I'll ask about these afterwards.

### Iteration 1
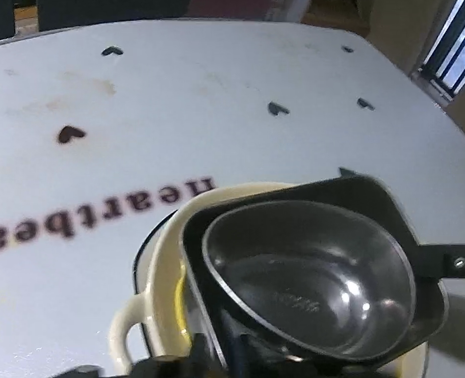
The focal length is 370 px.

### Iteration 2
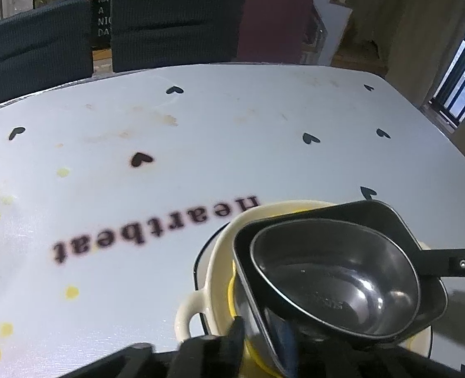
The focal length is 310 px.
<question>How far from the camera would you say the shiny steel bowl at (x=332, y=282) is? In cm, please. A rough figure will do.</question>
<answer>18</answer>
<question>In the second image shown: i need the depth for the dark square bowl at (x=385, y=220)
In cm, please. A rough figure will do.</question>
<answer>20</answer>
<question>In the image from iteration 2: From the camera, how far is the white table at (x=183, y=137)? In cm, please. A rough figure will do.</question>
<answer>39</answer>
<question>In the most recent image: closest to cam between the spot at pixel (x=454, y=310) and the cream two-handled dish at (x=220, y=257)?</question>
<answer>cream two-handled dish at (x=220, y=257)</answer>
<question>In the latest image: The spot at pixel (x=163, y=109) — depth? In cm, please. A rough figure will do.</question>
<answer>43</answer>
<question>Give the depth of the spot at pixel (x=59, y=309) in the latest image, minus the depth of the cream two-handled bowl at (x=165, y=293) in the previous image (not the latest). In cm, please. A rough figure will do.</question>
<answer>4</answer>
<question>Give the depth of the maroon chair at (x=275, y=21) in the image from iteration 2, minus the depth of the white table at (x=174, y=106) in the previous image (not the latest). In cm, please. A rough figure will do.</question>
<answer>132</answer>
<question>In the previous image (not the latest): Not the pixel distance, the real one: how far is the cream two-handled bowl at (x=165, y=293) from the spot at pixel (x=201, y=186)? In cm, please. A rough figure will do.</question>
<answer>15</answer>
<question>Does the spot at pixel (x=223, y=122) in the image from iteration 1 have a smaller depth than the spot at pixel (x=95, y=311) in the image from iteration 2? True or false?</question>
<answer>false</answer>
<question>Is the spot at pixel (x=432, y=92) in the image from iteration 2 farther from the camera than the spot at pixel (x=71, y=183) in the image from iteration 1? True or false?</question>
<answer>true</answer>
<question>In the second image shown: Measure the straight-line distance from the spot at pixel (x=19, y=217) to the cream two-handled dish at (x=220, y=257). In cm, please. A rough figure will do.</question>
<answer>24</answer>
